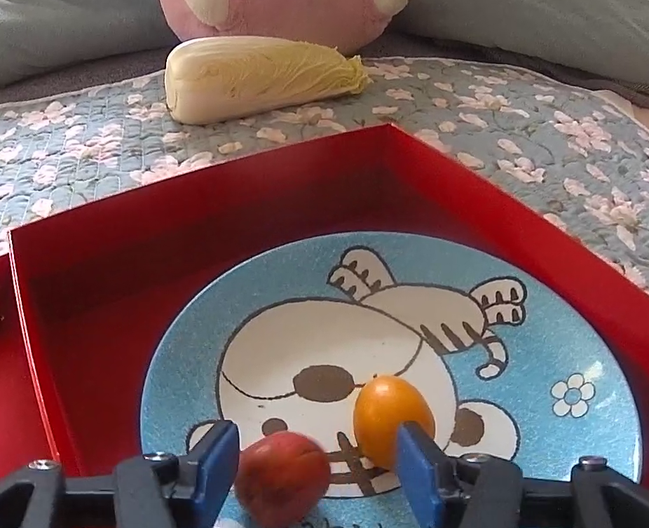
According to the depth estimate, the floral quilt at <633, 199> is 39.6 cm from the camera.
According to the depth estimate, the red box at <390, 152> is 32.5 cm from the camera.
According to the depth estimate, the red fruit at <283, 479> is 16.1 cm from the camera.
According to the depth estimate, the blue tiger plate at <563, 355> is 22.7 cm from the camera.
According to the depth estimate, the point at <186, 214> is 27.4 cm from the camera.
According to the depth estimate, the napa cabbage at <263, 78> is 46.4 cm from the camera.
